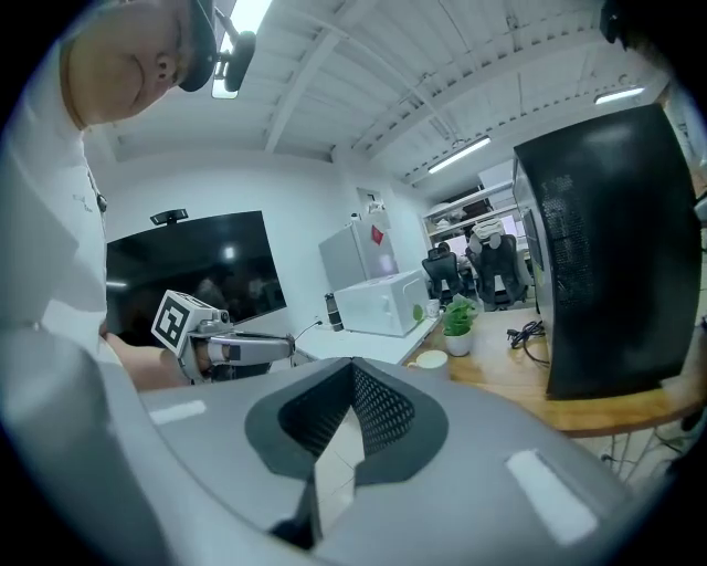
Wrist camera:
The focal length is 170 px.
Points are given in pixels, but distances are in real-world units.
1. Measure the spot at <304, 279> to the spot at <453, 292>, straight line.
6.8 ft
2. If I'm looking through this camera, how far away is the spot at <430, 261>?
7.6 ft
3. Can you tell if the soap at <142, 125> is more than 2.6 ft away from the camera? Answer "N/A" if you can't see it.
N/A
